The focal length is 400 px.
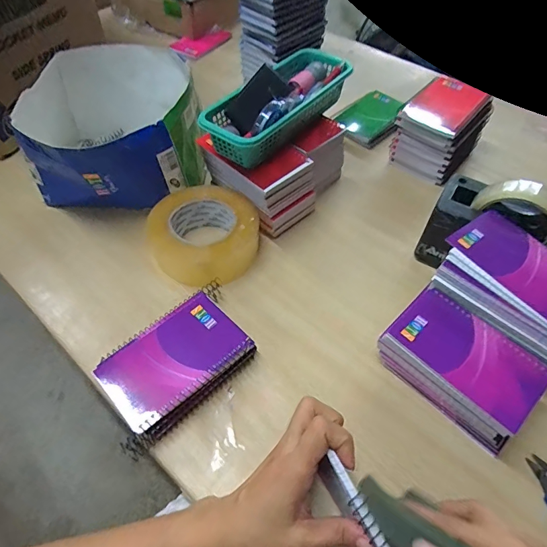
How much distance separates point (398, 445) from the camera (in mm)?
385

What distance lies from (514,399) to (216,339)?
0.917 feet

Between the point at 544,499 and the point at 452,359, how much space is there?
0.14m

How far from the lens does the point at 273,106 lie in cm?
46.2

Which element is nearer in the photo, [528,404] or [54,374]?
[528,404]

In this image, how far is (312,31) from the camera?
0.72 meters

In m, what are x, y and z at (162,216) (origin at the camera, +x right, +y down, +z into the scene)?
(-0.138, -0.071, 0.501)

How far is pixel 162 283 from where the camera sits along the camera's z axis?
493mm

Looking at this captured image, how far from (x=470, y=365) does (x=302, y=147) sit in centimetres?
33.1

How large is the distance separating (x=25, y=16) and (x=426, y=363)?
29.73 inches

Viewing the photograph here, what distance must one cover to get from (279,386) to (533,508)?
0.804ft

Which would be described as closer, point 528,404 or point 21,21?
point 528,404

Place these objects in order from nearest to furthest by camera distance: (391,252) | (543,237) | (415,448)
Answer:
(415,448) < (543,237) < (391,252)

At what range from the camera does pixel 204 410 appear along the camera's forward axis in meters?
0.40

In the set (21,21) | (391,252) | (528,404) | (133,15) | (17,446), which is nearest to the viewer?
(528,404)

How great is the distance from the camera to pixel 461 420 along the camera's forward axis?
38.2 centimetres

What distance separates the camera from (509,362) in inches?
14.56

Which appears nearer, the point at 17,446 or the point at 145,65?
the point at 145,65

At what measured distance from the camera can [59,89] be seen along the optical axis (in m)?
0.60

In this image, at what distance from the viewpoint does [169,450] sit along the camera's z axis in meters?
0.38

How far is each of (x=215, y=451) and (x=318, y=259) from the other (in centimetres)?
26.4

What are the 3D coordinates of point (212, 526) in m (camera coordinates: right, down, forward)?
(-0.045, 0.188, 0.298)

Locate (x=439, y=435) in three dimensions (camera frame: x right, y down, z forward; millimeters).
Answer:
(161, 157, 388)
